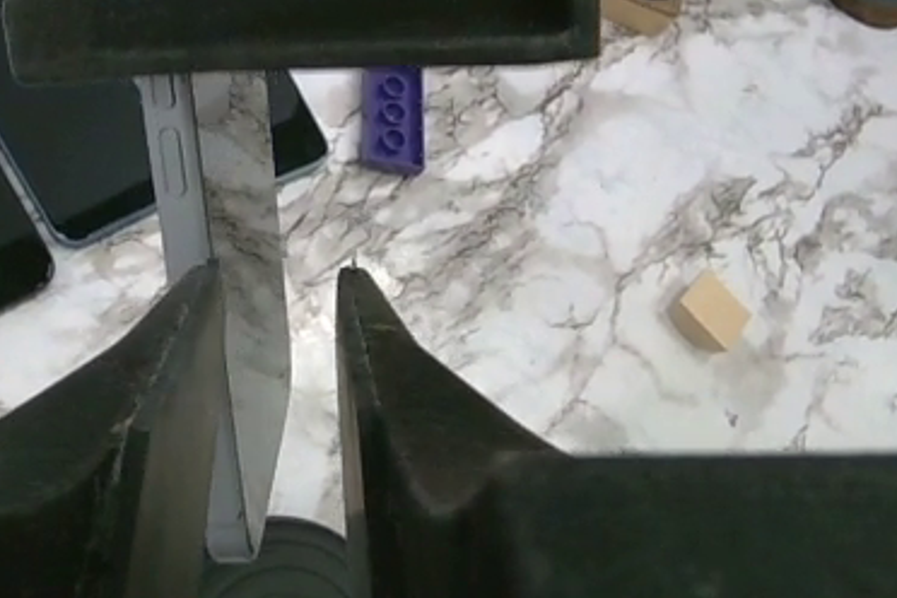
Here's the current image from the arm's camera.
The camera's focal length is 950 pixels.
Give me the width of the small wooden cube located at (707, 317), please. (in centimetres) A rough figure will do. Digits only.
4
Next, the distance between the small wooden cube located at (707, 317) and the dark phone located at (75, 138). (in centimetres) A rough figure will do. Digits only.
33
